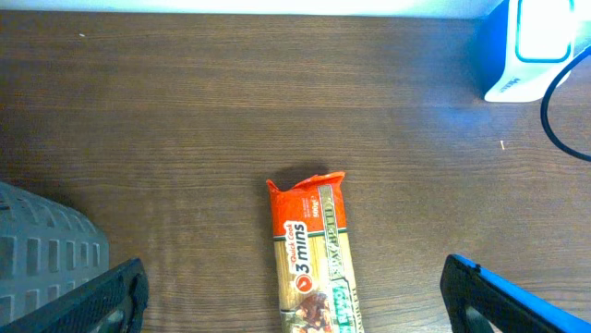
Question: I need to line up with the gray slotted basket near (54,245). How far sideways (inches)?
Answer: 7.5 to the left

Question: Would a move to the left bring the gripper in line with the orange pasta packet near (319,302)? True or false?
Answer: False.

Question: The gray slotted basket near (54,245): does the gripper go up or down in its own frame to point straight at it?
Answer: down

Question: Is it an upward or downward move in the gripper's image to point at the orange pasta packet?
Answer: down

